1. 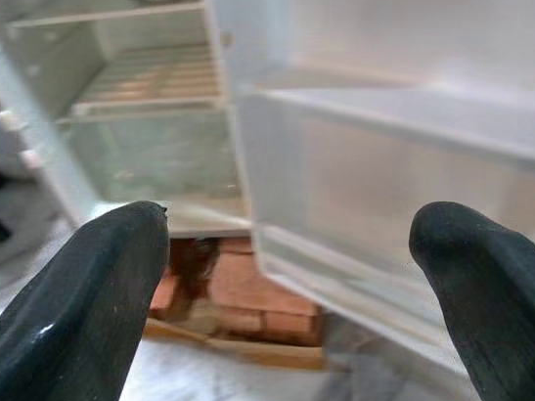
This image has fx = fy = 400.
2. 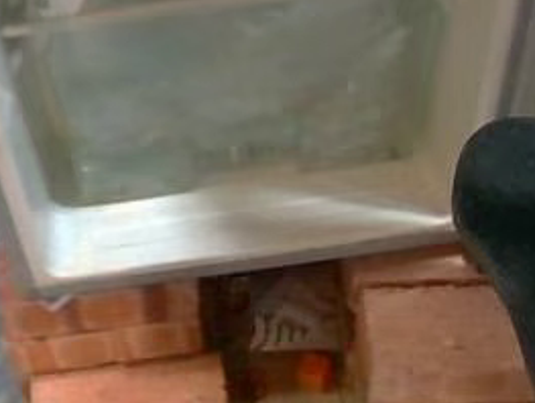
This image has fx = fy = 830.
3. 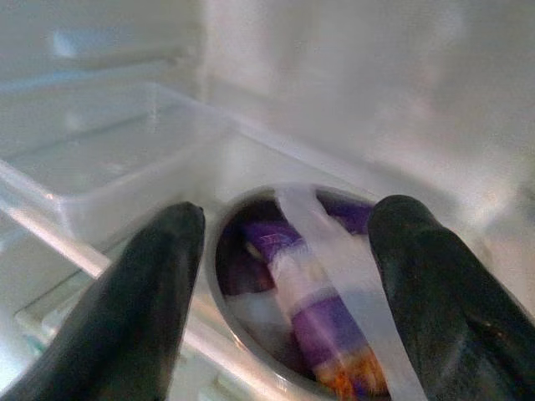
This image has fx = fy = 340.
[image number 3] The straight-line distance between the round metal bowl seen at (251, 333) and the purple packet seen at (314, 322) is 1.1 inches.
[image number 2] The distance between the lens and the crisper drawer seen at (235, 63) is 28.5 inches.
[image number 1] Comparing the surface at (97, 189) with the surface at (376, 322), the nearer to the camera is the surface at (376, 322).
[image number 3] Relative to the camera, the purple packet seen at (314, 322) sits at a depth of 5.3 inches.
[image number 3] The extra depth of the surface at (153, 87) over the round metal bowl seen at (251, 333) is 7.2 inches.
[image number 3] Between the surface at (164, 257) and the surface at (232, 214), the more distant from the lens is the surface at (232, 214).
